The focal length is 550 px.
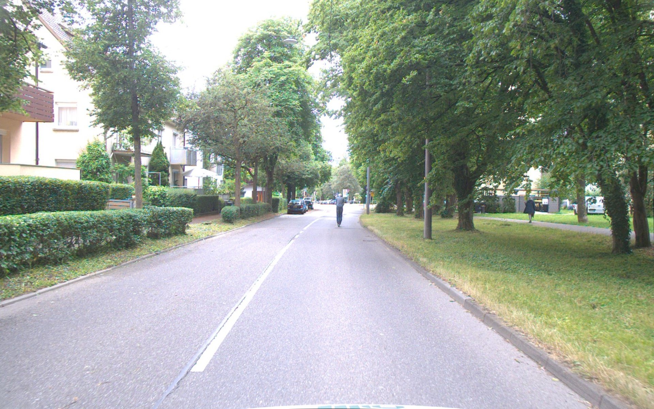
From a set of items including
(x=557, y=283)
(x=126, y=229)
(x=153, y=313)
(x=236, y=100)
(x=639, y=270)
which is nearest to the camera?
(x=153, y=313)

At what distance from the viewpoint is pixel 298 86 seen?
52.9 m

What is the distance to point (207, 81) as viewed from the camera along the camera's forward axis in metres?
34.1

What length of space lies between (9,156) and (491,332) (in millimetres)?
19687

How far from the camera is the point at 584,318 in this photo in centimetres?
657

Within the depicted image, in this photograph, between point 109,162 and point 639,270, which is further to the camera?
point 109,162

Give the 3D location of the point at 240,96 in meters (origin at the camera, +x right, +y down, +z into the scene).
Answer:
(-5.56, -6.08, 33.48)

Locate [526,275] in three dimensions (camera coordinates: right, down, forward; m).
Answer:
(3.62, 1.32, 10.28)

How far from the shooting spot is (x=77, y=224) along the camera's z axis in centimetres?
1115

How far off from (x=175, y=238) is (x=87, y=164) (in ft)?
44.3

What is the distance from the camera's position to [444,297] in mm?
8889

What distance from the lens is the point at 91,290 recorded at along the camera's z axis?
29.4 feet

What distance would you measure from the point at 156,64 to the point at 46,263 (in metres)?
7.46

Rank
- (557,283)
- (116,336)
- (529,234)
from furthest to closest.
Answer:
(529,234) → (557,283) → (116,336)

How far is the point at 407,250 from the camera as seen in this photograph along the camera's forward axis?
15131mm

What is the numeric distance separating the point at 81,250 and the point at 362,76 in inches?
316

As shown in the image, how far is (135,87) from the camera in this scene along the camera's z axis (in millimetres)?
15390

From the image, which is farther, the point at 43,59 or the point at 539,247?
the point at 539,247

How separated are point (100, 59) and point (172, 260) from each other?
19.0ft

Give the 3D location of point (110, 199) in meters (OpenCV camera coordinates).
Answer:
(-8.82, -0.07, 21.89)

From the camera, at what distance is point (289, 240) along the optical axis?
20.1m

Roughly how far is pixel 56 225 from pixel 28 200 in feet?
21.7

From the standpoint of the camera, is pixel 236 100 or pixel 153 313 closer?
pixel 153 313
